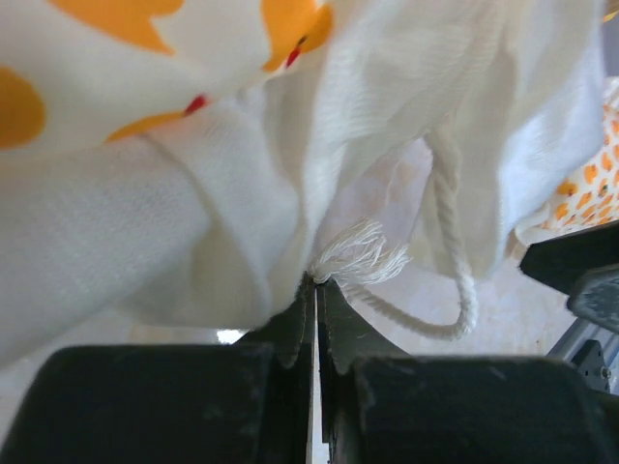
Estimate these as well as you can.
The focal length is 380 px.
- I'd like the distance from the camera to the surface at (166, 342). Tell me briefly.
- Looking through the camera, the surface at (166, 342) is about 15.6 cm away.
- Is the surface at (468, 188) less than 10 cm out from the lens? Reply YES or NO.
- NO.
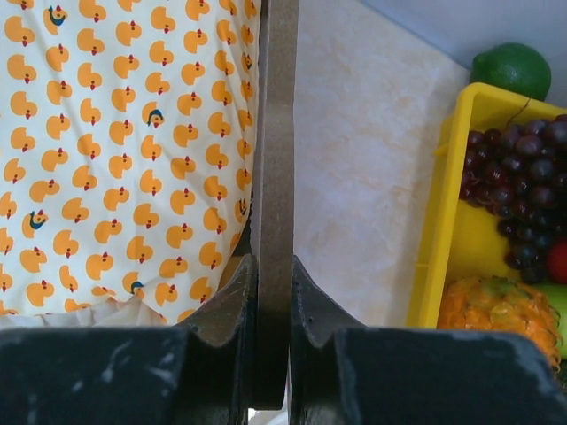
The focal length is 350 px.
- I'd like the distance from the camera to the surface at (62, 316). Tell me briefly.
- Looking through the camera, the surface at (62, 316) is about 21.7 cm away.
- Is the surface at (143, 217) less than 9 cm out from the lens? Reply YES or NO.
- NO.
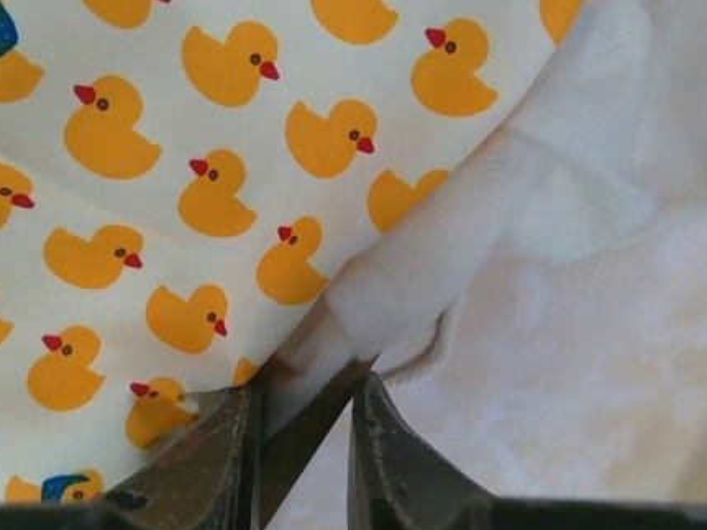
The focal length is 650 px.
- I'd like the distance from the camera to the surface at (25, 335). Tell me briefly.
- Looking through the camera, the surface at (25, 335) is about 15.9 cm away.
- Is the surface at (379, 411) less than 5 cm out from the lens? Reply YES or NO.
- NO.
